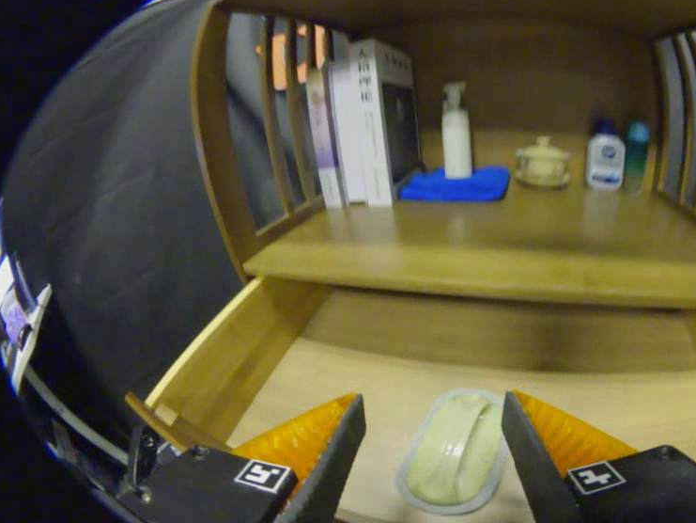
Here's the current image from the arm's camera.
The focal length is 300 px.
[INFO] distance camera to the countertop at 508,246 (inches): 9.0
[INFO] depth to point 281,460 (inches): 3.2
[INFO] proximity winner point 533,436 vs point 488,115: point 533,436
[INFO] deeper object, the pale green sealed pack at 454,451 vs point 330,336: point 330,336
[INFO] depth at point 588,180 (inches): 13.5
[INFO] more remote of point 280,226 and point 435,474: point 280,226
